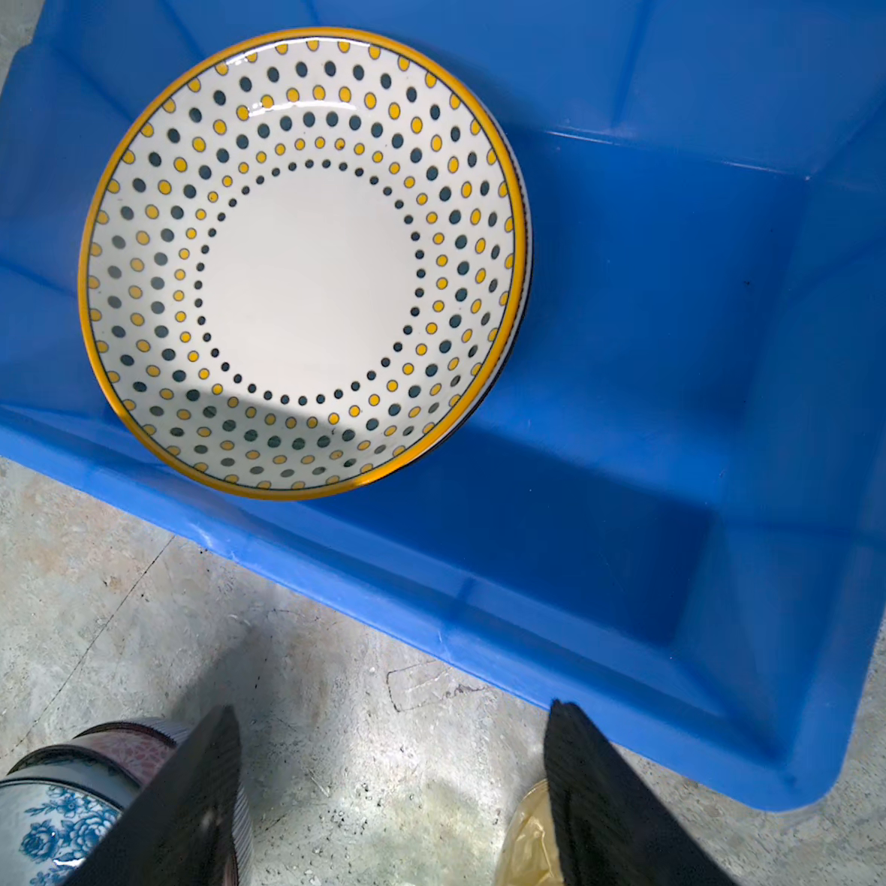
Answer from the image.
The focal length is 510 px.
what's the side-to-side gap from the fingers to the blue-floral bowl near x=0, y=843
Measure in cm. Count right as positive. -14
How far forward along the approach axis does the blue-floral bowl sit relative to the gripper's fingertips, in cm? 4
Which way and how far, horizontally and vertically, to line the fingers up with the dotted plate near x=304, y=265, in cm? Use signs: + is right and down. (-4, -5)
How far is the blue-floral bowl displaced vertically from the end effector's aim, in the end effector frame, in cm? Positive means down. 12
how far is the dotted plate in front of gripper along the direction its pointing
Measure in cm. 20
The blue plastic bin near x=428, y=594 sits on which side of the fingers, left or right? right
